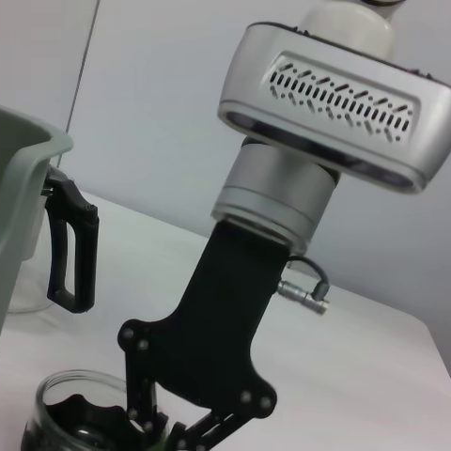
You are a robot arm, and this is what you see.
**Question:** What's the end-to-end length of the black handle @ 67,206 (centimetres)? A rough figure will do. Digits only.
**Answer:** 11

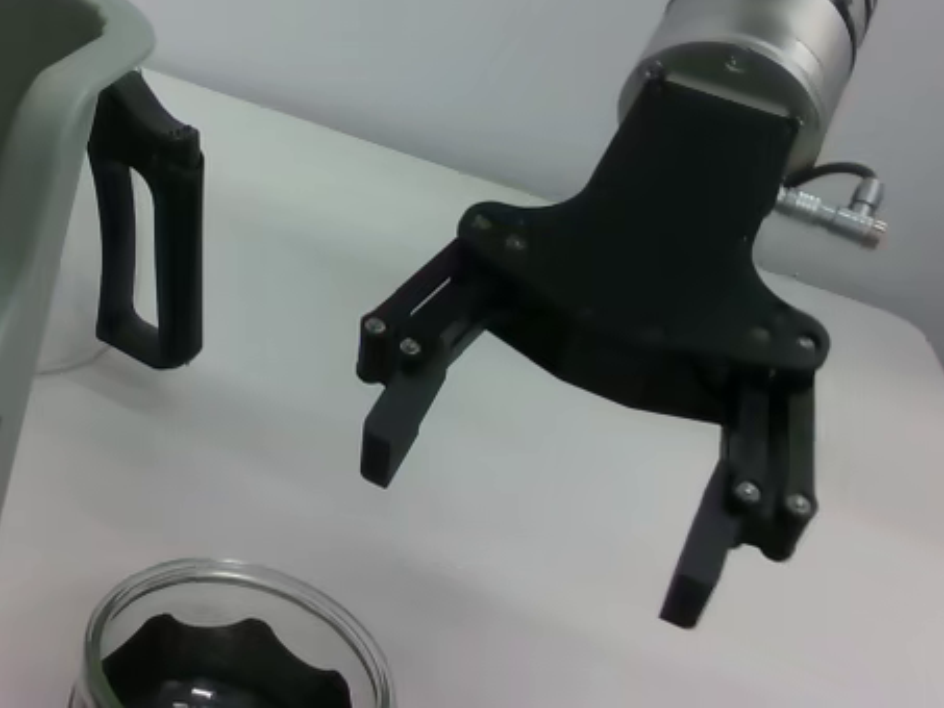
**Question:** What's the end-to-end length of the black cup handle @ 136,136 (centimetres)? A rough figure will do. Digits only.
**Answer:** 10

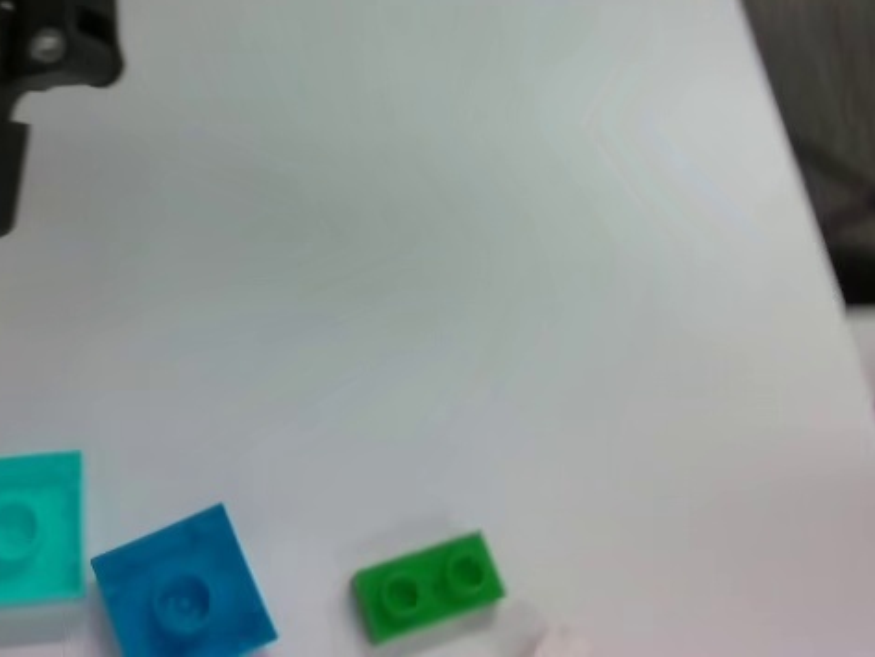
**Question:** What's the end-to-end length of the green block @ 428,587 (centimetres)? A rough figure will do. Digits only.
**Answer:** 3

